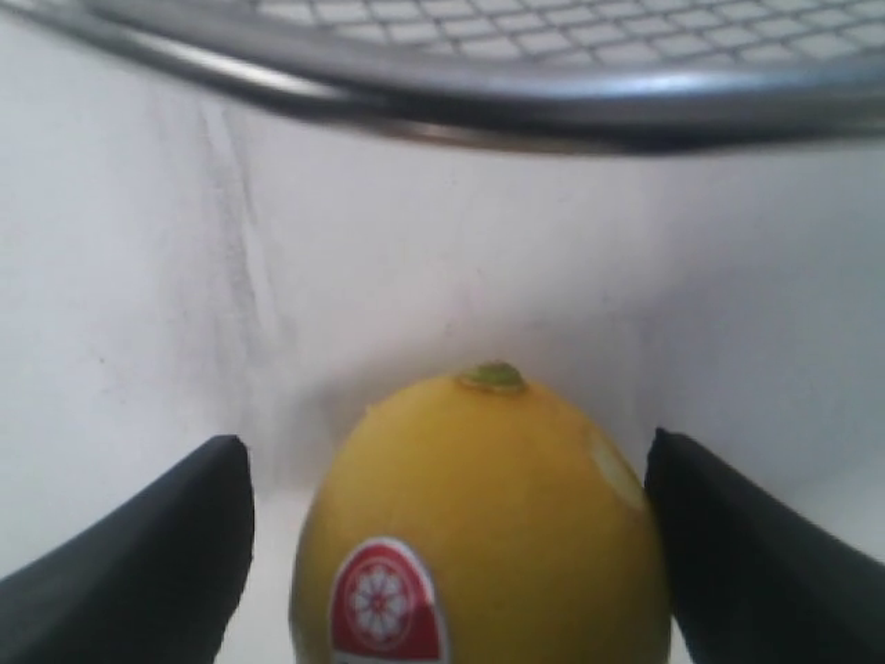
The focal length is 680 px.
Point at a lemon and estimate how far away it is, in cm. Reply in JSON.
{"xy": [480, 524], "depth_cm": 8.2}
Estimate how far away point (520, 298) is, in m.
0.124
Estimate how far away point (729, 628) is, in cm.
9.0
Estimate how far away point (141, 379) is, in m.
0.124
